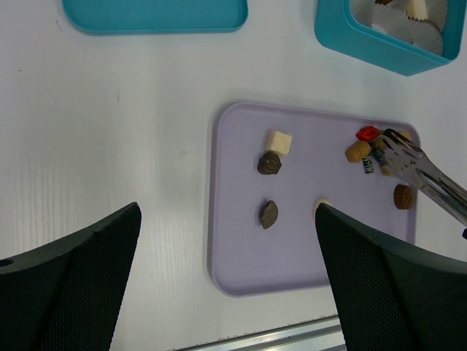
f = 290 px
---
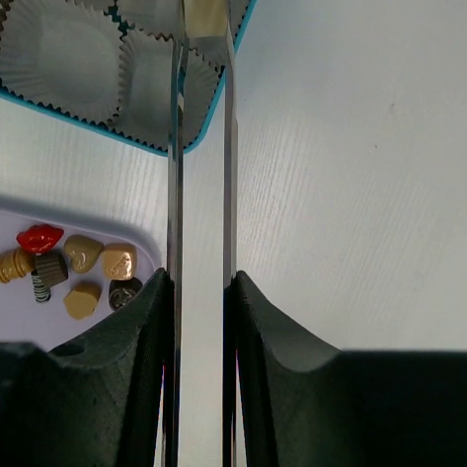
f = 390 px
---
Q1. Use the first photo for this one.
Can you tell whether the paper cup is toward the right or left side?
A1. right

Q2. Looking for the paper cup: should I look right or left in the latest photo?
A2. left

